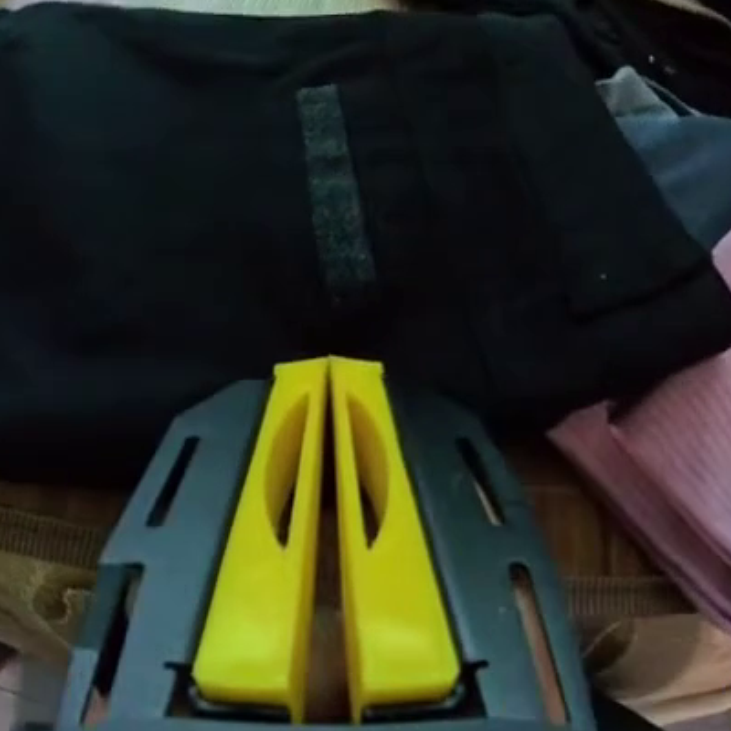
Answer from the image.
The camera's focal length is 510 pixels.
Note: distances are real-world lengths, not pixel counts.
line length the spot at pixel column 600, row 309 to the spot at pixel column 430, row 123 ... 0.12 m
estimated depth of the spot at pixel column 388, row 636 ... 0.06 m
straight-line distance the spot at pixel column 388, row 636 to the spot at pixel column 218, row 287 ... 0.16 m
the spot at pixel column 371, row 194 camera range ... 0.21 m
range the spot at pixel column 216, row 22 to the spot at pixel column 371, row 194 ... 0.16 m
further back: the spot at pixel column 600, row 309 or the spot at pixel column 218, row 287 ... the spot at pixel column 218, row 287
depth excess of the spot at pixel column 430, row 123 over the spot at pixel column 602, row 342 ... 0.06 m
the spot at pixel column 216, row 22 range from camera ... 0.26 m
